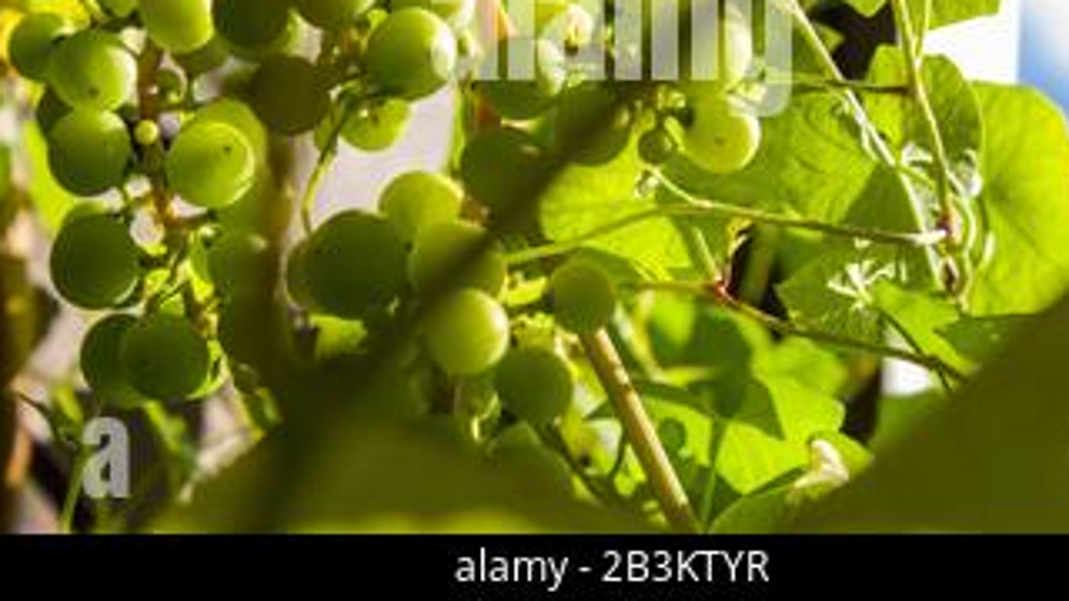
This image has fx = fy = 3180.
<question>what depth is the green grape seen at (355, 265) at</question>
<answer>Around 0.419 m</answer>
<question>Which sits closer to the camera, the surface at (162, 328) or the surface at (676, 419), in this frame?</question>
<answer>The surface at (162, 328)</answer>
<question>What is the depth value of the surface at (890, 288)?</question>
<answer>Around 0.508 m</answer>
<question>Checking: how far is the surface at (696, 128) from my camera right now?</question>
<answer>Around 0.439 m</answer>
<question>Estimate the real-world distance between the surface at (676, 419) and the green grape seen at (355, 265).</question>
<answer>Around 0.127 m</answer>
